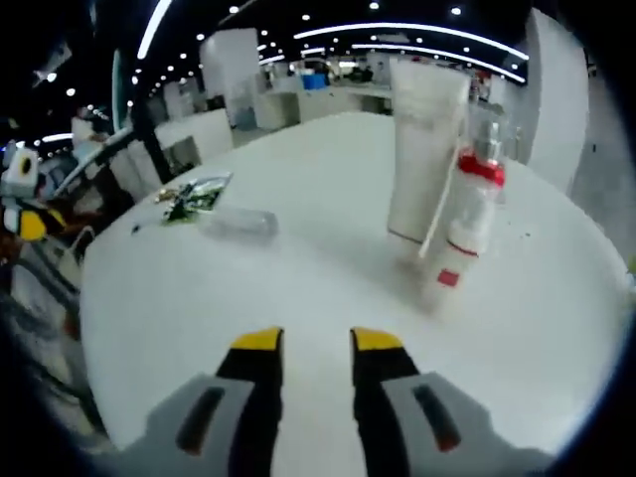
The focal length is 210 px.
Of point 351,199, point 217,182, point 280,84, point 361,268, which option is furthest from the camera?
point 280,84

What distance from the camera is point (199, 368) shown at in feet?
0.44

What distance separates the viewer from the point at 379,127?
0.66 metres

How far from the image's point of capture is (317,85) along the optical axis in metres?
2.33

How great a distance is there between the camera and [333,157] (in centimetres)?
43.4

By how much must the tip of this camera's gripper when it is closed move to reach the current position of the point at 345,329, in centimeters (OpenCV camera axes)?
(1.2, 2.3, 3.6)

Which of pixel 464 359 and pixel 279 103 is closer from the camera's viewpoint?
pixel 464 359

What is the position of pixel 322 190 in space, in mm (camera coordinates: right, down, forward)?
(7, -75, 329)

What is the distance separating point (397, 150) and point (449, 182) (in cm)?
4.8

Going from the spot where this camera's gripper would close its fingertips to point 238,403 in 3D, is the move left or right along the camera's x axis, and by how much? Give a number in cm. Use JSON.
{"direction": "left", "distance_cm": 3.7}

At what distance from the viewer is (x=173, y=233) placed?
0.887 ft

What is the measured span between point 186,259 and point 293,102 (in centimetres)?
375.7

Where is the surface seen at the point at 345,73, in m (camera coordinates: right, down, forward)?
(0.677, -4.055, 3.946)

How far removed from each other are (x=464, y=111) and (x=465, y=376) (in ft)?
0.67

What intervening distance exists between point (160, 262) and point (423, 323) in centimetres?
32.2

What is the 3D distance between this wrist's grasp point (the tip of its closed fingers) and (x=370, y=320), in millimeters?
56

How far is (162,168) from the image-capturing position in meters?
0.57

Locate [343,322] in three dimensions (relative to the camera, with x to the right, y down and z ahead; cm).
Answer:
(2.2, 7.4, 16.9)

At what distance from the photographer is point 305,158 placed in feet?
1.43

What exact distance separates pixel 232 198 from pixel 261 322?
23.3 cm

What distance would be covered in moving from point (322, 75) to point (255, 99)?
1.35m

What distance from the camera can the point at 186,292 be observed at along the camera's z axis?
0.633 feet

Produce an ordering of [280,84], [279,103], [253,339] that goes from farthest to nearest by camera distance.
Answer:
[279,103]
[280,84]
[253,339]

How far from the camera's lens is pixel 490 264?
196mm

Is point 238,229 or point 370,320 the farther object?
point 238,229

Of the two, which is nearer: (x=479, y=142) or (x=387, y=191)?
(x=479, y=142)

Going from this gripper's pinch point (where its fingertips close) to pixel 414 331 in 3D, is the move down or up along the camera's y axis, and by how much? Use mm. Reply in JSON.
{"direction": "down", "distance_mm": 28}
